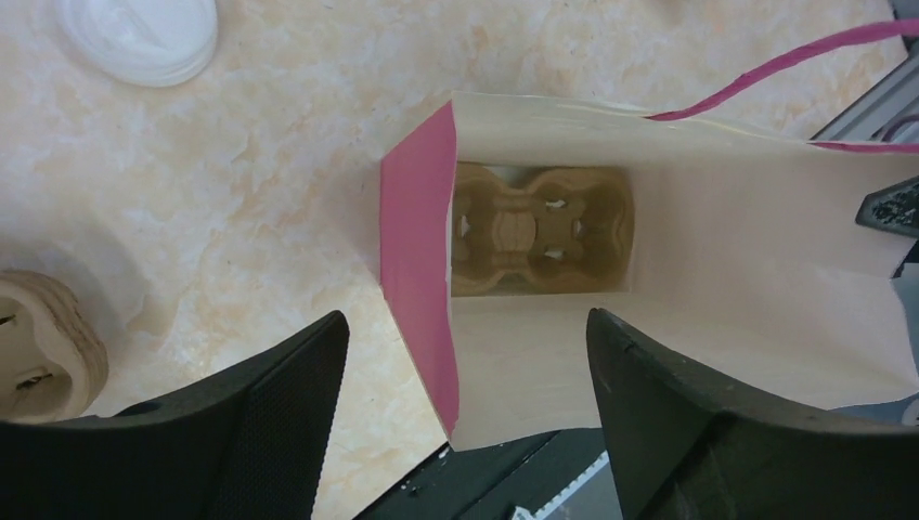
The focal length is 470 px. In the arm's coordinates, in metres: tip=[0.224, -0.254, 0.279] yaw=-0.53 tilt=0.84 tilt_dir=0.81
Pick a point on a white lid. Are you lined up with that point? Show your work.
White lid: pixel (144, 38)
Where the gripper would land if it went straight down: (390, 265)
Error right in the picture ≈ -0.170 m
Error up in the picture ≈ 0.161 m
Picture right, in the arm's axes = (cos(yaw), sin(yaw)) = (cos(-0.53), sin(-0.53)) = (0.863, -0.506)
Picture up, in the arm's axes = (-sin(yaw), cos(yaw)) = (0.506, 0.863)
Move = error right × picture right + error up × picture up = -0.170 × (0.863, -0.506) + 0.161 × (0.506, 0.863) = (-0.065, 0.225) m
Goal = tip + move = (0.224, -0.254) + (-0.065, 0.225) = (0.159, -0.029) m
Distance to move = √((-0.065)² + 0.225²) = 0.234 m
Lined up (within 0.02 m)? 0.234 ≥ 0.02, so no
